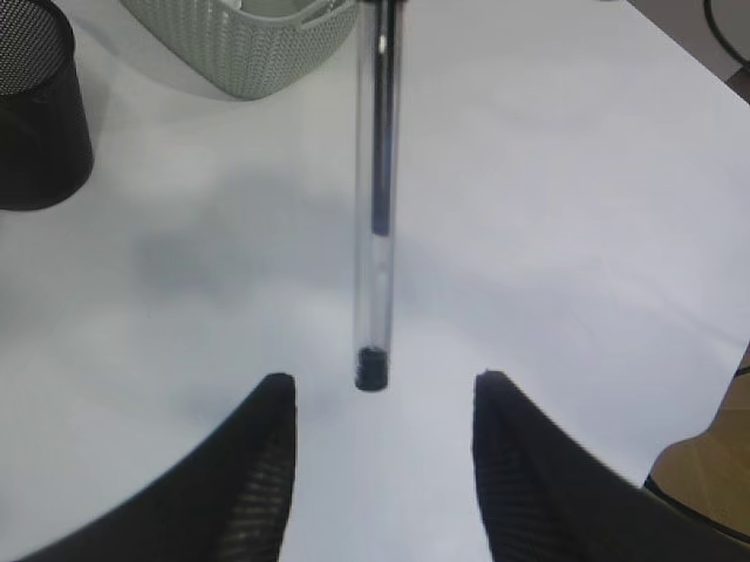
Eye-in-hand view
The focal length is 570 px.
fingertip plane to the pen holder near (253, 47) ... 31 centimetres.
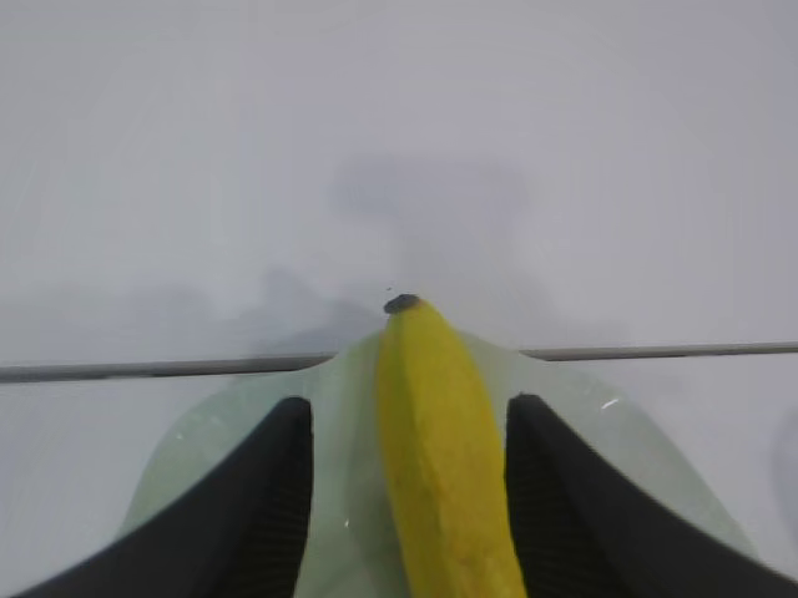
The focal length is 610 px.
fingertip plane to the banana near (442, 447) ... 4 centimetres.
